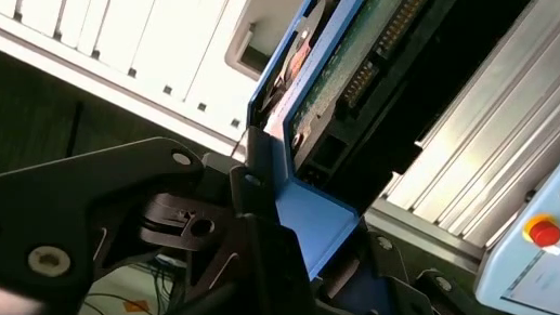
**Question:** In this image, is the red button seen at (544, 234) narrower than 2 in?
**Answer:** Yes.

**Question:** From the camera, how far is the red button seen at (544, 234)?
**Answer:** 0.468 m.

